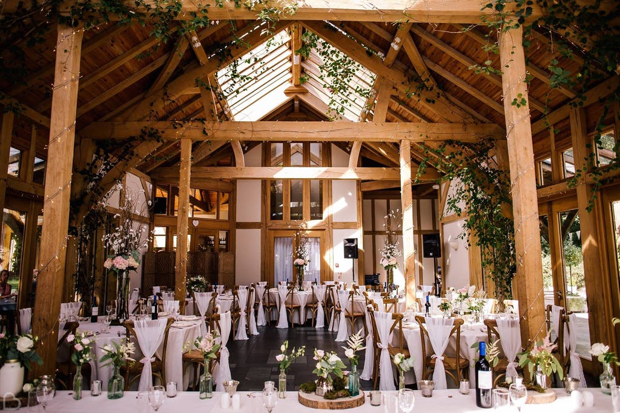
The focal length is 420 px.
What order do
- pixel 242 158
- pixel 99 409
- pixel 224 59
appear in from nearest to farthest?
pixel 99 409 < pixel 224 59 < pixel 242 158

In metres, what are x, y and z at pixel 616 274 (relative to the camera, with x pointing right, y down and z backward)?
(3.76, 0.83, -5.15)

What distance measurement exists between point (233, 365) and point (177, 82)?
16.4 ft

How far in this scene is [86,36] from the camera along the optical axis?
18.6 feet

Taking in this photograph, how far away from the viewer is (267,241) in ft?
43.9

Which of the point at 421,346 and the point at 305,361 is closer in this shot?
the point at 421,346

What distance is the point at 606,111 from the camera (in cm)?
388

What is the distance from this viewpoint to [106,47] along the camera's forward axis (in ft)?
19.9

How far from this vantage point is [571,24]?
4.06m

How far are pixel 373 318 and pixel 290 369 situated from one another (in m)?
1.54

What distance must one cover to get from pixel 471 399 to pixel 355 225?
10.9 meters

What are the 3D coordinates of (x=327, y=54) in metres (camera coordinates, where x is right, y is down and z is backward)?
(0.35, -3.04, -8.41)

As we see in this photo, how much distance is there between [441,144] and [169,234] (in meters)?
8.08

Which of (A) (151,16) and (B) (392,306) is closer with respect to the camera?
(A) (151,16)

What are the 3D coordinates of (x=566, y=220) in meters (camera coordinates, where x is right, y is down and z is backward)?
(3.80, 0.21, -6.22)

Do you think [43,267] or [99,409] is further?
[43,267]

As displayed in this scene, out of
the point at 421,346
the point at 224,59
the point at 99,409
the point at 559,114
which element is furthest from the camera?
the point at 224,59

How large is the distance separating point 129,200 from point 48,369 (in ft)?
8.46

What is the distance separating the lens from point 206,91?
321 inches

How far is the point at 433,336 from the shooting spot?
450cm

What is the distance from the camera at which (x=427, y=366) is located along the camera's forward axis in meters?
4.61

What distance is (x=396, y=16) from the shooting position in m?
3.97

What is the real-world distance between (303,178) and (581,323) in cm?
629
